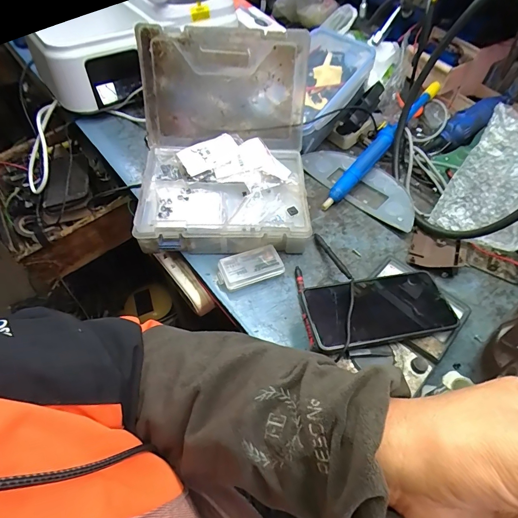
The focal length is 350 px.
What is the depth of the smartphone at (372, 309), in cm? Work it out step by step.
Edges: (304, 322), (449, 304)
Real span parallel to the image plane ≈ 15.9 cm
Span in pixels = √((449 − 304)² + (322 − 304)²) = 146 px
Distance from the camera = focal length × real span / span in pixels = 350 × 15.9 / 146 = 38.1 cm
